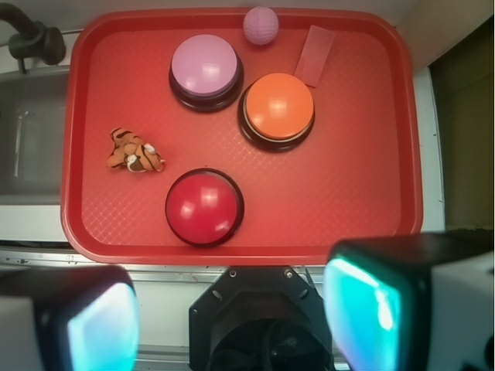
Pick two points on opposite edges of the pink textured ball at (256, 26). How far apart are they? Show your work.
Actual size ≈ 4.0 cm
Edge pixels: (243, 26), (278, 26)
Size in pixels = 278 - 243 = 35 px
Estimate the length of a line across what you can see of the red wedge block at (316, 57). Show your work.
Actual size ≈ 2.9 cm
Edge pixels: (302, 52), (325, 60)
Size in pixels = √((325 - 302)² + (60 - 52)²) = 24 px
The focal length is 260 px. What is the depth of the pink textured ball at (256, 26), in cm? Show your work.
Distance = focal length · actual size / size in pixels = 260 · 4.0 / 35 = 29.7 cm
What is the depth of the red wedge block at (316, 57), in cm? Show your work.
Distance = focal length · actual size / size in pixels = 260 · 2.9 / 24 = 31.4 cm
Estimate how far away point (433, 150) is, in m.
0.30
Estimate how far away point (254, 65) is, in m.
0.30
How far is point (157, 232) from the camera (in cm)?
28.7
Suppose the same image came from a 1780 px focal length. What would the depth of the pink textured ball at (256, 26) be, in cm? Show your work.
Distance = focal length · actual size / size in pixels = 1780 · 4.0 / 35 = 203.4 cm
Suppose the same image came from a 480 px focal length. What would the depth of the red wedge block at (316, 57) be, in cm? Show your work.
Distance = focal length · actual size / size in pixels = 480 · 2.9 / 24 = 58.0 cm
